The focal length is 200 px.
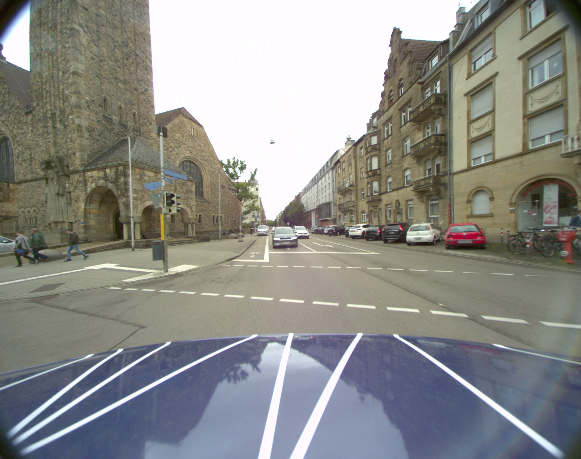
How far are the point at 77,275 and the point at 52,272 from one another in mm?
1740

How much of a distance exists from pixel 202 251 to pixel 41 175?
19167mm

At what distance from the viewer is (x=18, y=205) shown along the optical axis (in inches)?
814

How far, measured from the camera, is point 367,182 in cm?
3041

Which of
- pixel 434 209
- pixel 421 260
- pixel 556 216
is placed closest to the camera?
pixel 421 260

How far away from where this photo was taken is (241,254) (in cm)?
1321

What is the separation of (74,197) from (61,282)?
15.7m

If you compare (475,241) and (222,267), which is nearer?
(222,267)

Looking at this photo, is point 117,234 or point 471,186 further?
point 117,234

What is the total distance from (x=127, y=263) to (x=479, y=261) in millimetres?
16913

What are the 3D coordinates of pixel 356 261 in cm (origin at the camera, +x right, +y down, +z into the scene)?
(305, 140, 962)

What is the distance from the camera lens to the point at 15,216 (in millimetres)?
20504

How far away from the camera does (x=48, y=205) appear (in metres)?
18.3

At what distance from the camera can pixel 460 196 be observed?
55.3 feet

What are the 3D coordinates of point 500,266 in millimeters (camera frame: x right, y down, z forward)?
(7868, 1320, 7691)

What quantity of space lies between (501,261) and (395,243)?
8.80 meters

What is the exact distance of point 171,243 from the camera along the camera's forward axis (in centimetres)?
1812

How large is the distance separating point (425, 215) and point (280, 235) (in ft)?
50.6

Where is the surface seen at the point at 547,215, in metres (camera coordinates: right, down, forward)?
(14.93, -0.95, 11.91)

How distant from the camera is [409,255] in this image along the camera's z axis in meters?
11.1

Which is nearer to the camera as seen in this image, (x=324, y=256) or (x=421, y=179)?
(x=324, y=256)

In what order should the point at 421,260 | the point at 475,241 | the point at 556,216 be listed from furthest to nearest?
1. the point at 556,216
2. the point at 475,241
3. the point at 421,260

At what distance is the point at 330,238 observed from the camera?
28739 millimetres
